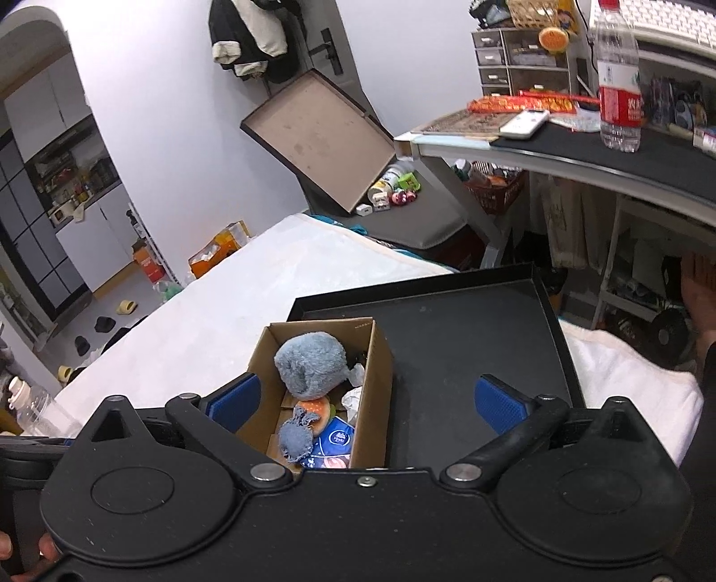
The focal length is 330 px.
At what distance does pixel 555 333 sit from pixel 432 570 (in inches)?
16.99

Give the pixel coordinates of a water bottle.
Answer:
[620, 85]

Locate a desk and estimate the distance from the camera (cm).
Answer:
(582, 152), 31.8 cm

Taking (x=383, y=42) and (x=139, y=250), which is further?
(x=139, y=250)

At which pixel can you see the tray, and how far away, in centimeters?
(470,349), 42.7 centimeters

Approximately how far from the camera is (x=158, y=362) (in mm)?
590

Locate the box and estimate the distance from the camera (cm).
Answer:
(381,385), 35.7 cm

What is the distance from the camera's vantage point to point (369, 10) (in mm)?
785

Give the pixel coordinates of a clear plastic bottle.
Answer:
(31, 403)

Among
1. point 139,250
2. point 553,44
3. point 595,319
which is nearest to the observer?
point 553,44

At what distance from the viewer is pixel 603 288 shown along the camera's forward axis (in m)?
0.63

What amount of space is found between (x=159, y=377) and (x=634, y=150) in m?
0.87

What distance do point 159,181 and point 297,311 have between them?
1.30m

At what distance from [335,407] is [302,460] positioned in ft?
0.28

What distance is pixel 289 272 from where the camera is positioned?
701mm

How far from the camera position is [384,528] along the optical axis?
0.04 meters

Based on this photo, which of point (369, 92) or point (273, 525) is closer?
point (273, 525)

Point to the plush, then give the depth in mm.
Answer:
(311, 365), 362 mm

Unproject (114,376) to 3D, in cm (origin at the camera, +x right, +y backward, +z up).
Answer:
(-58.5, -59.5, -18.8)

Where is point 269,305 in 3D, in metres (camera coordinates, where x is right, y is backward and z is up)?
(-0.190, -0.629, -0.019)

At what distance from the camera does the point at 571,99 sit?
0.46 m

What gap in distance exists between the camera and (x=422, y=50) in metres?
0.78

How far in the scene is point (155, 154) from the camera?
4.117 ft
